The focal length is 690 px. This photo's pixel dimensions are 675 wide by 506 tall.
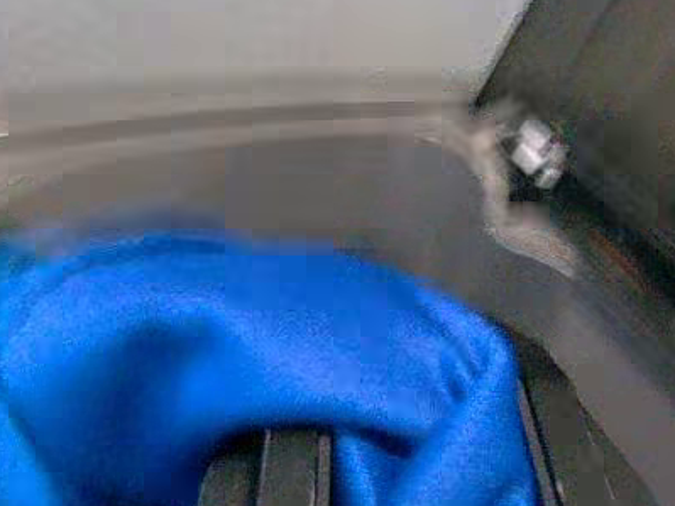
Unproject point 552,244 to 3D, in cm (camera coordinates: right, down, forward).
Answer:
(9.0, -0.4, 28.9)

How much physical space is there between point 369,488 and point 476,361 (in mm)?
21

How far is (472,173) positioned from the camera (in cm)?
30.3

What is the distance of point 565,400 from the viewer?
0.257 ft

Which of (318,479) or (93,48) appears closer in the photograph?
(318,479)

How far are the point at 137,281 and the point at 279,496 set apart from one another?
0.03 meters

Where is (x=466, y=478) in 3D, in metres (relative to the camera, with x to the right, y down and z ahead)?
(0.013, 0.022, 0.068)

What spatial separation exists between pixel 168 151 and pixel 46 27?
0.16 m

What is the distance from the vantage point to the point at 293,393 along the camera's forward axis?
0.07 m

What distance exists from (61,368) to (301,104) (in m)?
0.24

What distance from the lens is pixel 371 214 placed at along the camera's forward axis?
1.027 feet

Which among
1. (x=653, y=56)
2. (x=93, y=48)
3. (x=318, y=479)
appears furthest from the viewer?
(x=93, y=48)

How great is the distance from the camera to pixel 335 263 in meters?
0.09

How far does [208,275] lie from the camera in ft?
0.27

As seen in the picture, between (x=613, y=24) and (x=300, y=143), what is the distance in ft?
0.47

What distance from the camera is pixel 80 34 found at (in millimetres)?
375

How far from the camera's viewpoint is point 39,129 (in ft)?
0.84

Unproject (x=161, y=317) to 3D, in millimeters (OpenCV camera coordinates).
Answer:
(-19, 7, 76)

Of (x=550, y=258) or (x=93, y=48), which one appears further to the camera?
(x=93, y=48)

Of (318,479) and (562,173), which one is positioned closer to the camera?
(318,479)

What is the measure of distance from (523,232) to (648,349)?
2.66 inches

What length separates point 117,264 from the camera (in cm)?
8.4

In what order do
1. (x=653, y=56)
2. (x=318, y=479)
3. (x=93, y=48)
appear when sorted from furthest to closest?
(x=93, y=48), (x=653, y=56), (x=318, y=479)
